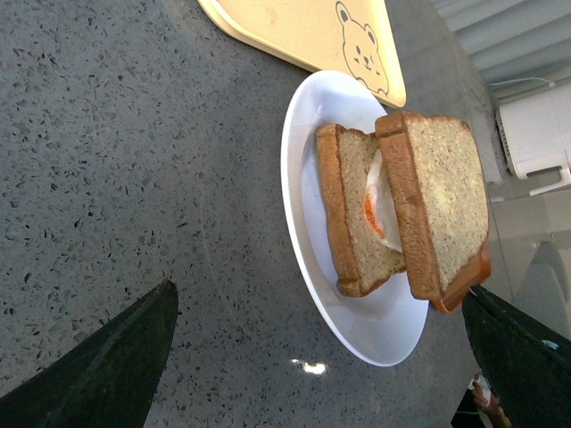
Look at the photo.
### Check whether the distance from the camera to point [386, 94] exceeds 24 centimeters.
Yep.

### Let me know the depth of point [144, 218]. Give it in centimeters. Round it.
The z-distance from the camera to point [144, 218] is 14 centimeters.

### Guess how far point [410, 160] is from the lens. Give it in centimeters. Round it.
Relative to the camera, point [410, 160] sits at a depth of 21 centimeters.

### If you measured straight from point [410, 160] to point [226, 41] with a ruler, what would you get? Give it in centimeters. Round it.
The estimated distance from point [226, 41] to point [410, 160] is 13 centimeters.

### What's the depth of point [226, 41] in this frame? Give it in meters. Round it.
From where the picture was taken, point [226, 41] is about 0.21 meters away.

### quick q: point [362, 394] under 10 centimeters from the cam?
Nope.

